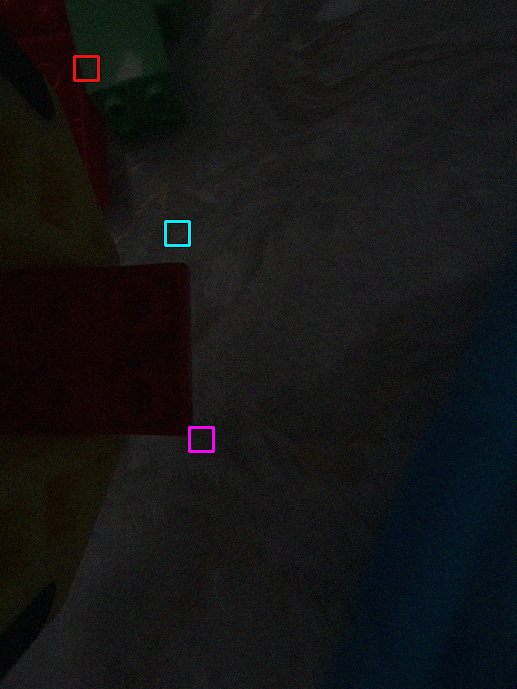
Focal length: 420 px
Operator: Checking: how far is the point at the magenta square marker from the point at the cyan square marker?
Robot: 8.8 cm
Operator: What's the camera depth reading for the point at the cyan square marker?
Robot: 18.0 cm
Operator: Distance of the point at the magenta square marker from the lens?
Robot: 17.5 cm
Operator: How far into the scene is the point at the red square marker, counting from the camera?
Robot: 15.3 cm
